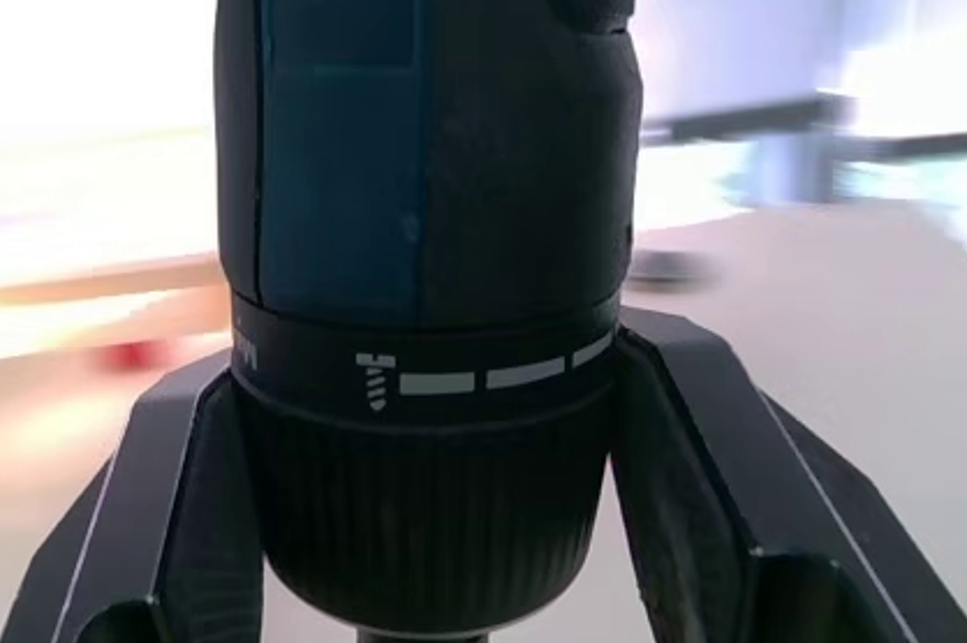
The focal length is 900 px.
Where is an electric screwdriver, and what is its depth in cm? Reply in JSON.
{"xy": [426, 77], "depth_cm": 6.7}
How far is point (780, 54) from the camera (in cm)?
83.7
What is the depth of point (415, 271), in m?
0.071
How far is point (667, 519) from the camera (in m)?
0.074
